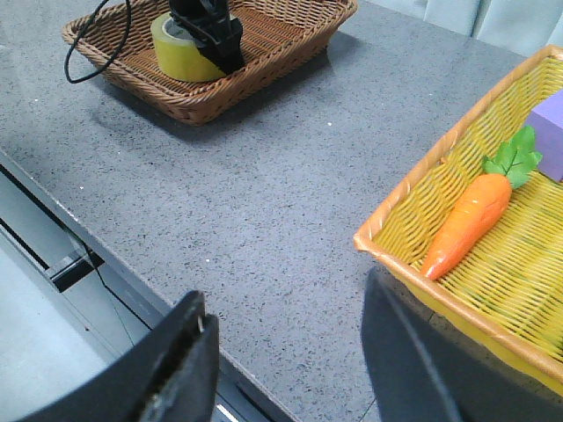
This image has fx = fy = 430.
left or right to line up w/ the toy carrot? Right
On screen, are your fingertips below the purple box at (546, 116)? Yes
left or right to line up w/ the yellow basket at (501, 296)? Right
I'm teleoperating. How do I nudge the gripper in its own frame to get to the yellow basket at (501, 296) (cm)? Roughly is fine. Right 18 cm, then down 13 cm, then forward 21 cm
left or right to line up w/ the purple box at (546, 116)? Right
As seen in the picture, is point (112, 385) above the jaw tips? No
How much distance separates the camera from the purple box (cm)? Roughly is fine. 42 cm
